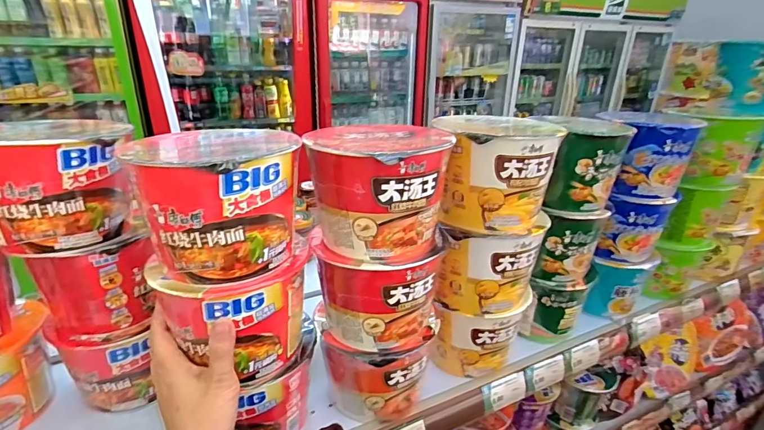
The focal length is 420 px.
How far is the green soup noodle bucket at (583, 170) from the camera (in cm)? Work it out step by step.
Edge pixels: (543, 207), (635, 129)
True size ~ 15.6 cm
Apparent size = sqrt((635 - 543)**2 + (207 - 129)**2) = 121 px
Depth = focal length * true size / apparent size = 420 * 15.6 / 121 = 54.1 cm
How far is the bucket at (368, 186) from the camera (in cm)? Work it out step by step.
Edge pixels: (302, 142), (455, 142)
True size ~ 15.2 cm
Apparent size = 455 - 302 = 153 px
Depth = focal length * true size / apparent size = 420 * 15.2 / 153 = 41.7 cm
